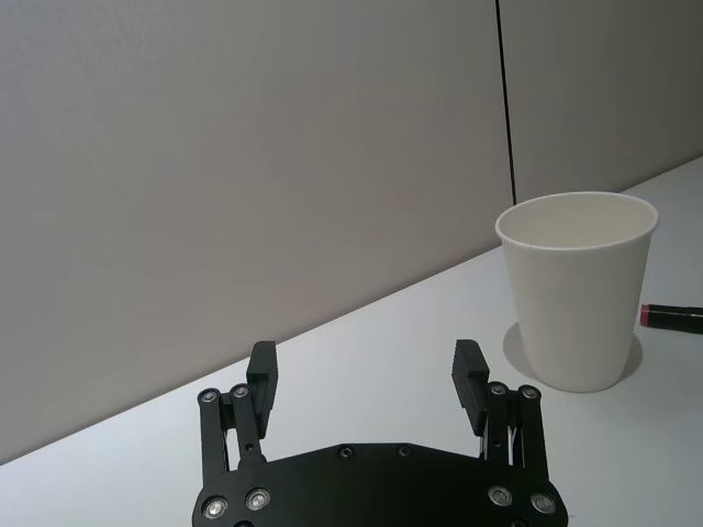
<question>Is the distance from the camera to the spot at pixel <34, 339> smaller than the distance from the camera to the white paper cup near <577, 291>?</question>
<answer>No.</answer>
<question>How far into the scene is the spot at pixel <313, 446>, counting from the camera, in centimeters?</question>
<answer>Approximately 29.7 cm.</answer>
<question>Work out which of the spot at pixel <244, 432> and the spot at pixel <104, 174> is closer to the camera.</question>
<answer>The spot at pixel <244, 432>, by the look of it.</answer>
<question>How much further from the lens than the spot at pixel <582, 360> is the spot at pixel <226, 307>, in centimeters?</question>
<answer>By about 12.4 cm.</answer>
